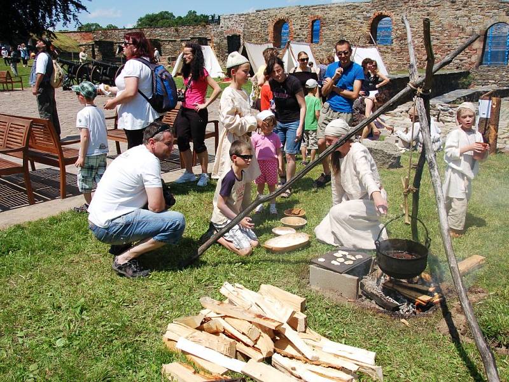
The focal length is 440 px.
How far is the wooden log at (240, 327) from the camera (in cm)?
325.8
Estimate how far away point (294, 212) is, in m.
5.996
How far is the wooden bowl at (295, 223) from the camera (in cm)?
569.1
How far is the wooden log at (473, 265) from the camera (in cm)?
449.2
